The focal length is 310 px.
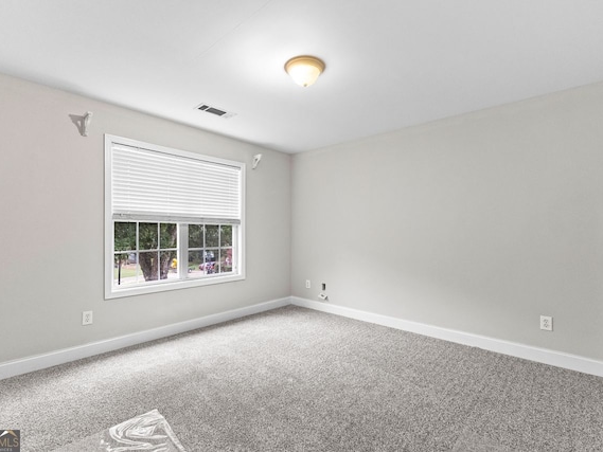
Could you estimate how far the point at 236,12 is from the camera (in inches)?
70.3

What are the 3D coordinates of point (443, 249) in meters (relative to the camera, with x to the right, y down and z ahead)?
(1.60, 0.26, 3.53)

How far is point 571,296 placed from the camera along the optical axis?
9.16 ft

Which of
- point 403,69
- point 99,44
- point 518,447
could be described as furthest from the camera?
point 403,69

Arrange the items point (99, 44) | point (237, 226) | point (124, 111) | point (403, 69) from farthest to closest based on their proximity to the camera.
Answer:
point (237, 226) > point (124, 111) > point (403, 69) > point (99, 44)

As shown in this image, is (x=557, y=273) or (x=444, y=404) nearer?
(x=444, y=404)

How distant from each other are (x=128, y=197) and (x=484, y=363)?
382cm

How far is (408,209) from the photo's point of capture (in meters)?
3.81

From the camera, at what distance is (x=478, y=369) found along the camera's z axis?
2.71 metres

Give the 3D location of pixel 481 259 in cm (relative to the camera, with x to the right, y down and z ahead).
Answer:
(187, 35, 327)

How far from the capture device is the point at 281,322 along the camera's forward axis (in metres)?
4.02

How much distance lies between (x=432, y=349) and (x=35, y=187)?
3.98m

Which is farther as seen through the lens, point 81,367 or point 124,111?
point 124,111

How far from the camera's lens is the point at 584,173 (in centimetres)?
275

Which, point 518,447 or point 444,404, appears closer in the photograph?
point 518,447

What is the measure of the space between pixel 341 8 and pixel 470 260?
274cm

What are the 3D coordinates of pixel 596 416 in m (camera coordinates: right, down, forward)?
(1.90, 1.23, 2.05)

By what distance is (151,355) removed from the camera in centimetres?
291

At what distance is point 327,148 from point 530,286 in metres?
2.94

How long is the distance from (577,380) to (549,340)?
1.32 feet

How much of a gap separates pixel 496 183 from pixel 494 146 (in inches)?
14.9

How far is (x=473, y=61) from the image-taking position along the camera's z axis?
2.35 m

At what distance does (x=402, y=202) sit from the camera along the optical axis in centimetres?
386
